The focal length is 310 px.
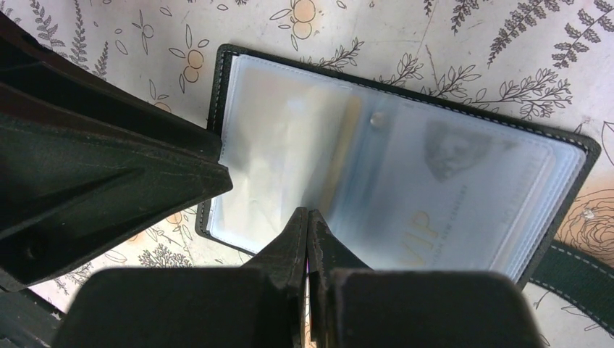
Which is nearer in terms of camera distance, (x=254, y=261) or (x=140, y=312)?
(x=140, y=312)

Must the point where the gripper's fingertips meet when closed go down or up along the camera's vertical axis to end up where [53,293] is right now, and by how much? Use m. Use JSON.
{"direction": "down", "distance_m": 0.074}

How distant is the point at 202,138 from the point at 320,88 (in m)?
0.060

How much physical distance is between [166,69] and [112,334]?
16.2 centimetres

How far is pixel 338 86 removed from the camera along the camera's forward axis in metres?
0.137

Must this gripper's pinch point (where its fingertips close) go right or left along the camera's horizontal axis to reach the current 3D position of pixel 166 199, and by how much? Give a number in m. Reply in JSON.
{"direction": "left", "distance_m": 0.057}

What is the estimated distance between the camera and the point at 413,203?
0.139 m

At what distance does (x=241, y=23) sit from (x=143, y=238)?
0.146m

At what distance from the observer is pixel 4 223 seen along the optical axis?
96mm

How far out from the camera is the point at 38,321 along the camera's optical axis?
0.864 feet

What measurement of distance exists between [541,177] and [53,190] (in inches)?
7.03

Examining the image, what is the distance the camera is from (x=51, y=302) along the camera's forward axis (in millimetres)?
252

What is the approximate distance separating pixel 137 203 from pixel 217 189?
3.1cm

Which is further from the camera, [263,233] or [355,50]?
[263,233]

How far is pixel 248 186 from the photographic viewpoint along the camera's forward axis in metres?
0.162

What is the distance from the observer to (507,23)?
0.114 m

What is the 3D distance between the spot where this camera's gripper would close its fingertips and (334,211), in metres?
0.013

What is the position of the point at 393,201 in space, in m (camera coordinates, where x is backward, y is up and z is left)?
(-0.141, -0.011, -0.038)

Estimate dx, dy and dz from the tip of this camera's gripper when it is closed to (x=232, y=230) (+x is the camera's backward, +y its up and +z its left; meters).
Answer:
(-0.024, -0.011, 0.042)

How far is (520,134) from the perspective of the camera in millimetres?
121

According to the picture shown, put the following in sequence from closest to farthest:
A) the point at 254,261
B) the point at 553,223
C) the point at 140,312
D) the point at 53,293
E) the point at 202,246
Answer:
1. the point at 140,312
2. the point at 254,261
3. the point at 553,223
4. the point at 202,246
5. the point at 53,293

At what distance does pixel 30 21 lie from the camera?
0.185 metres

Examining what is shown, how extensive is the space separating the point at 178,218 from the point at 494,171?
0.168 metres

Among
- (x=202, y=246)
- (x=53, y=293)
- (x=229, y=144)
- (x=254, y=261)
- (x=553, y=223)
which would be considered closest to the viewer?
(x=254, y=261)

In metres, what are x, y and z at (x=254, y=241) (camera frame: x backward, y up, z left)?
(-0.170, -0.034, 0.030)

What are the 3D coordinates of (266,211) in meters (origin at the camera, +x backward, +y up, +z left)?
(-0.163, -0.017, 0.022)

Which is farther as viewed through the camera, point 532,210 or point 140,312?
point 532,210
